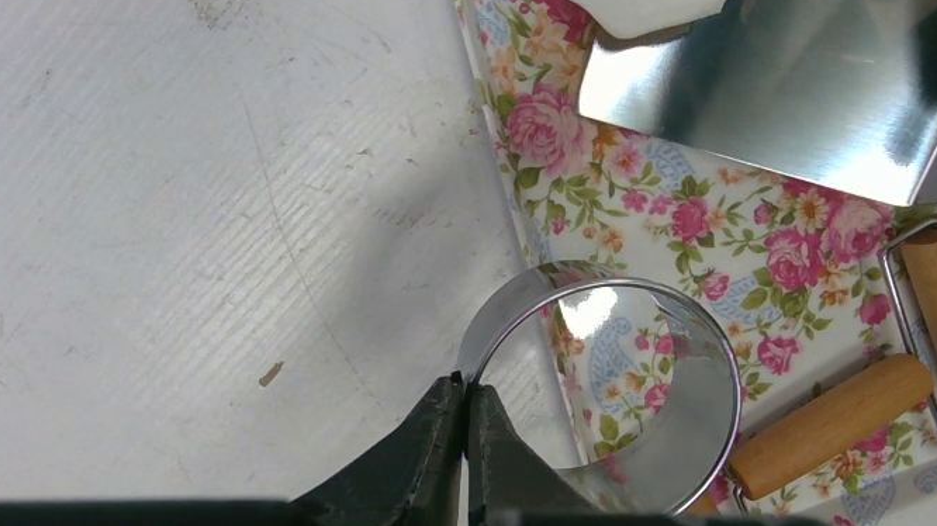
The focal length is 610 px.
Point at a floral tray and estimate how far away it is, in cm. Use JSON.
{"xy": [633, 204], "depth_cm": 24.2}
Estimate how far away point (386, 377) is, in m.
0.24
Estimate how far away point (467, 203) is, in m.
0.23
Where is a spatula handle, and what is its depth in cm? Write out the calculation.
Location: (816, 433)
Endpoints: (737, 479), (926, 367)
Size in the image = √((926 − 737)² + (479 − 367)²) = 220 px
Actual size ≈ 9.4 cm
Depth = focal length × actual size ÷ size in the image = 610 × 9.4 ÷ 220 = 26.1 cm
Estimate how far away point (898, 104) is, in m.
0.21
